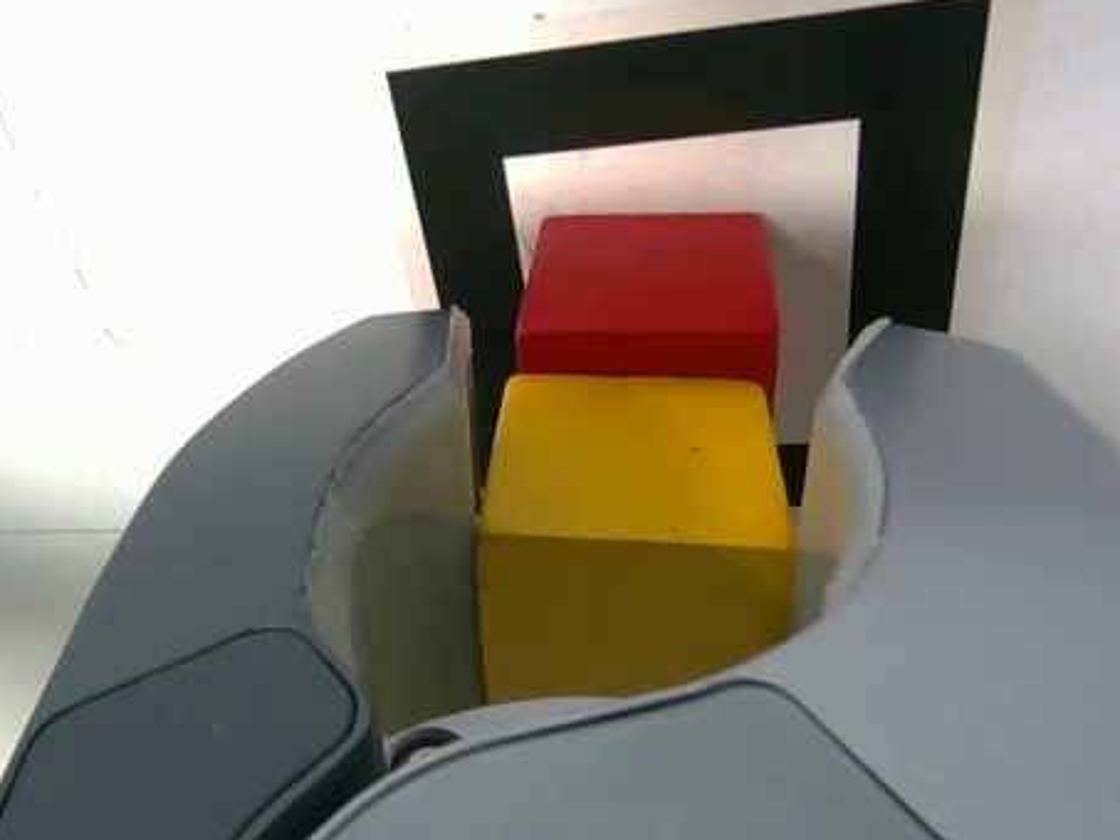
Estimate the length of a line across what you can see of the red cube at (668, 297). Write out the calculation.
True span: about 4.1 cm
Endpoints: (529, 278), (777, 312)
Apparent span = sqrt((777 - 529)^2 + (312 - 278)^2) = 250 px
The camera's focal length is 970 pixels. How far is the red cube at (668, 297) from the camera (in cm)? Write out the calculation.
Depth = focal length * true span / apparent span = 970 * 4.1 / 250 = 15.9 cm
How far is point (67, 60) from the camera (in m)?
0.178
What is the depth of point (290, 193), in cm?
18.7
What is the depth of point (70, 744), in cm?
6.8
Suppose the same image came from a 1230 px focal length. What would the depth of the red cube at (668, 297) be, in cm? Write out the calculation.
Depth = focal length * true span / apparent span = 1230 * 4.1 / 250 = 20.2 cm
